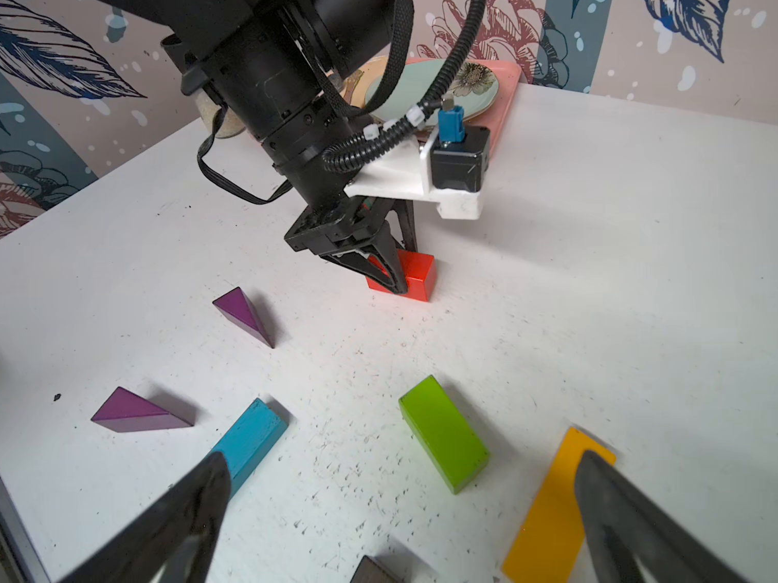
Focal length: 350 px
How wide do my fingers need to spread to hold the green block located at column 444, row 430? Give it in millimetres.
32

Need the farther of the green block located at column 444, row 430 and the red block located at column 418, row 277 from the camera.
red block

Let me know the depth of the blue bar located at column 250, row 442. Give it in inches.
9.7

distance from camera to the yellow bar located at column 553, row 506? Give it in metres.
0.204

